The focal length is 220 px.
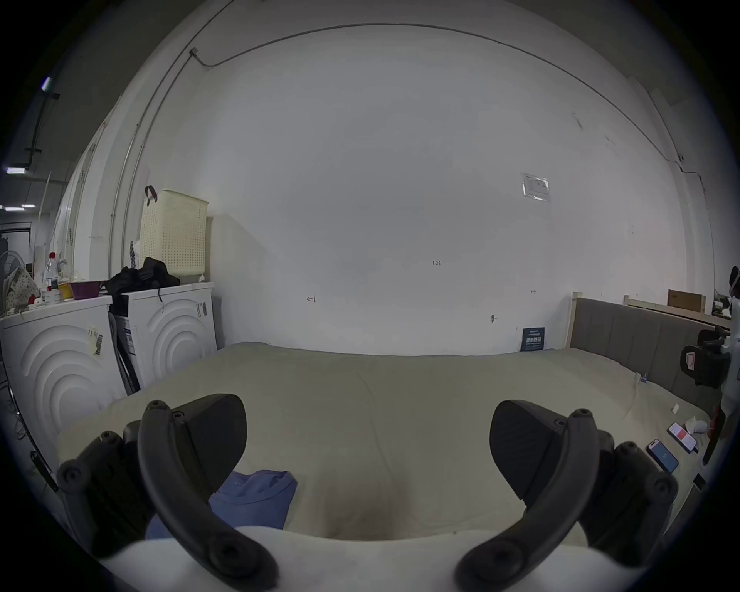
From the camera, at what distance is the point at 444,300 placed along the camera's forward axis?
108.9 centimetres

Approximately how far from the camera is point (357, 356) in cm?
106.8

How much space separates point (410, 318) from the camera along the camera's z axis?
1.11 m

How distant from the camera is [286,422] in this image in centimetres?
50.0

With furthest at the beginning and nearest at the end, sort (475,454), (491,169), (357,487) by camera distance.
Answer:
(491,169) > (475,454) > (357,487)

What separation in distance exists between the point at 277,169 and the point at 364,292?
0.88 meters

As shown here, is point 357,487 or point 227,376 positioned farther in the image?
point 227,376

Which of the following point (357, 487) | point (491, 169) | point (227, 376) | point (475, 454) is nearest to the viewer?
point (357, 487)

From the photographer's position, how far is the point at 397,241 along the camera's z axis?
107.4 centimetres

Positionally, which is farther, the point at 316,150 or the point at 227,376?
the point at 316,150

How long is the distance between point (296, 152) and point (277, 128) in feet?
0.92

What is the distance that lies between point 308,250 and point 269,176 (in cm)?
53.4

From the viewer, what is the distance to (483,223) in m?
1.03

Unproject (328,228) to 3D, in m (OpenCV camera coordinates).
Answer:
(-0.217, -0.356, 1.089)

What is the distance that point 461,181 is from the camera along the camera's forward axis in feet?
3.33

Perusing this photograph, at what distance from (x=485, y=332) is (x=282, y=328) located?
1.13 meters

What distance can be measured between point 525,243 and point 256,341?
1682 mm

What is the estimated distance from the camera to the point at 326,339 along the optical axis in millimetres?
1151

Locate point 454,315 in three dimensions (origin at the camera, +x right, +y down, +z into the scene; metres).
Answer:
(0.444, 0.096, 1.093)

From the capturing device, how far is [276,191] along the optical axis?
108.1 cm

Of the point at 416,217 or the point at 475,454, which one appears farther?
the point at 416,217

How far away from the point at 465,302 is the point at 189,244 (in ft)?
5.13

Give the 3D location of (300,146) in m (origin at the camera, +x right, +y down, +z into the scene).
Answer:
(-0.405, -0.877, 1.038)
